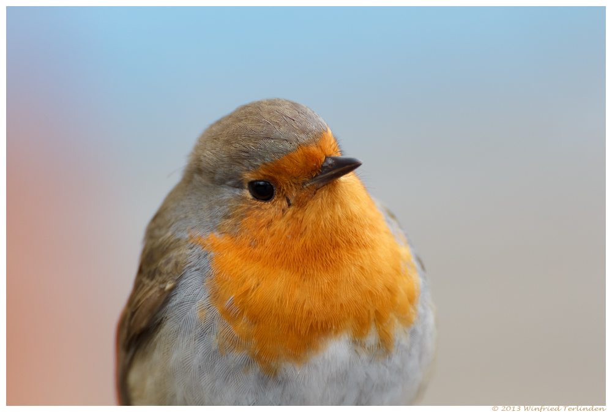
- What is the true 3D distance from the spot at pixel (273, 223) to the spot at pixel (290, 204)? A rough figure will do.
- 5 mm.
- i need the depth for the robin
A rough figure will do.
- 130 mm.
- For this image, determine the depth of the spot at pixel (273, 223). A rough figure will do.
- 129 mm.
